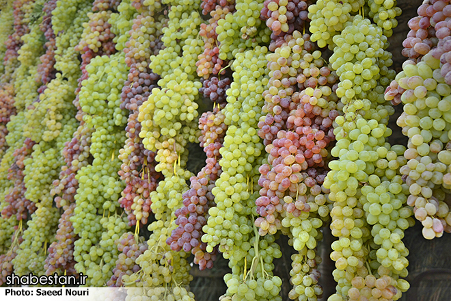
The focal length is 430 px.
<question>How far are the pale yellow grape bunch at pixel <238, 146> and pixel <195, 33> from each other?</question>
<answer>0.249m</answer>
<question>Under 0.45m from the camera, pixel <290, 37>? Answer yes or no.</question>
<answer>no</answer>
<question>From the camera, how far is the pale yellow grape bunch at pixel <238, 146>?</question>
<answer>0.669m</answer>
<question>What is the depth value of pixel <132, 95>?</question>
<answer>0.808m</answer>
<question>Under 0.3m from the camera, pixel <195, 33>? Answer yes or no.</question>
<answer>no</answer>
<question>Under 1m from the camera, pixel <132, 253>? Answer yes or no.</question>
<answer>yes</answer>
